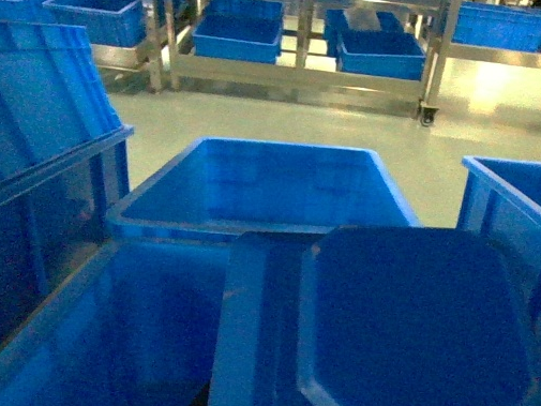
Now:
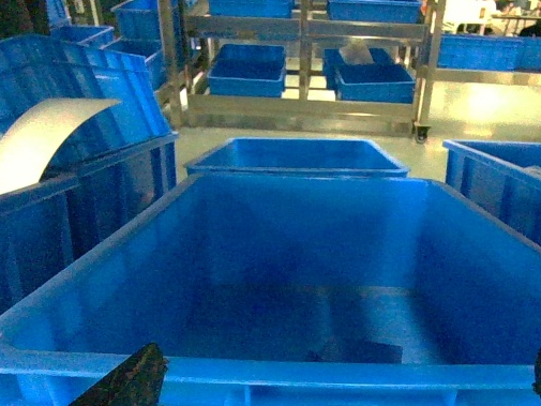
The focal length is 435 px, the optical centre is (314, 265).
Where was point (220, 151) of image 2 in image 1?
[178, 166]
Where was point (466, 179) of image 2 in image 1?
[489, 216]
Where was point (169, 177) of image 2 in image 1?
[119, 187]
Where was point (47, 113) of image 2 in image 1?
out of view
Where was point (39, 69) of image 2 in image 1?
out of view
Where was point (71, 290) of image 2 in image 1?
out of view
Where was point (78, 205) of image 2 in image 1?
out of view
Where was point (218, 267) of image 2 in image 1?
[150, 361]
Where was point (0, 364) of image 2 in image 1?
out of view
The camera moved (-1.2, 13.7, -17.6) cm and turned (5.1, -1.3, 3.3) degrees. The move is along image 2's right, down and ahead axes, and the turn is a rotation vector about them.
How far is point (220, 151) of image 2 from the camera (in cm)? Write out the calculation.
Match in image 1: (178, 166)
Lens distortion: small
Corrected for the turn = (178, 166) rotated by (-5.1, 1.3, -3.3) degrees = (186, 214)
Disparity in y = 214 - 151 = 63 px
Pixels from centre = 214 - 265 = -51 px
Depth = (focal length · move down - pixels from centre · move ahead) / disparity = (435 · 13.7 - (-51) · (-17.6)) / 63 = (5959.5 - 897.6) / 63 = 5061.9 / 63 = 80.3 cm
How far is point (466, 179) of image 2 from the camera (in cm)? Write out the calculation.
Match in image 1: (489, 216)
Lens distortion: small
Corrected for the turn = (489, 216) rotated by (-5.1, 1.3, -3.3) degrees = (497, 244)
Disparity in y = 244 - 179 = 65 px
Pixels from centre = 244 - 265 = -21 px
Depth = (focal length · move down - pixels from centre · move ahead) / disparity = (435 · 13.7 - (-21) · (-17.6)) / 65 = (5959.5 - 369.6) / 65 = 5589.9 / 65 = 86.0 cm
